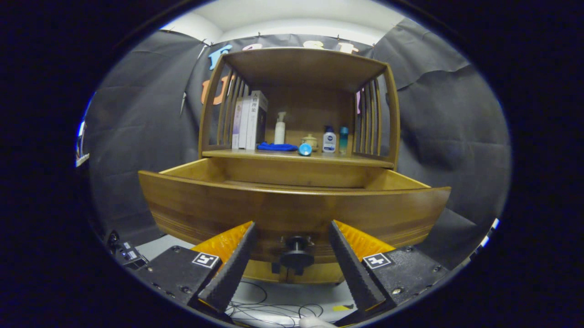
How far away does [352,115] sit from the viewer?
63.2 centimetres

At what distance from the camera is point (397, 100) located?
0.31m

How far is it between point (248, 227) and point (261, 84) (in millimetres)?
721

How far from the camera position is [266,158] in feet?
1.18

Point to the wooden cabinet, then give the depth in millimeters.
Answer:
(299, 113), 651 millimeters

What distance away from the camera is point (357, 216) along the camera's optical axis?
14.2 centimetres

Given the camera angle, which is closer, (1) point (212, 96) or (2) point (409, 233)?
(2) point (409, 233)

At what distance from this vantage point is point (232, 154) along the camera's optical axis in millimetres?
360

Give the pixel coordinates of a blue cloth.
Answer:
(277, 147)

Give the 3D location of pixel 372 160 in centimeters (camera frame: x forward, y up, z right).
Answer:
(39.1, 1.8, 22.2)

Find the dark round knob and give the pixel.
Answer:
(296, 256)

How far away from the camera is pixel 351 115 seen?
63.6cm

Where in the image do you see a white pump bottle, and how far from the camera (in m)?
(279, 129), 0.627 m

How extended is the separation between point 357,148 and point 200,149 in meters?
0.61

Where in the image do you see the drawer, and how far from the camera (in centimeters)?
(292, 209), 13.8 centimeters

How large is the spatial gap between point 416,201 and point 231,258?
22.1cm

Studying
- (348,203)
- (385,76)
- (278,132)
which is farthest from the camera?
(278,132)

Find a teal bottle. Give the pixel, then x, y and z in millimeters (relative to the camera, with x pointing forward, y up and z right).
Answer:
[344,139], at (637, 140, 219)

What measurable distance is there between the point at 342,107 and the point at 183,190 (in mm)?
720

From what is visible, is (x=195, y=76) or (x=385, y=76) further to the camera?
(x=195, y=76)

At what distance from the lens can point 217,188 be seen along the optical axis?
5.24 inches

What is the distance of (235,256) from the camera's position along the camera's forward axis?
7.5cm

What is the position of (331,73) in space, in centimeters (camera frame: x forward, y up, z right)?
(45.2, 41.9, 13.8)
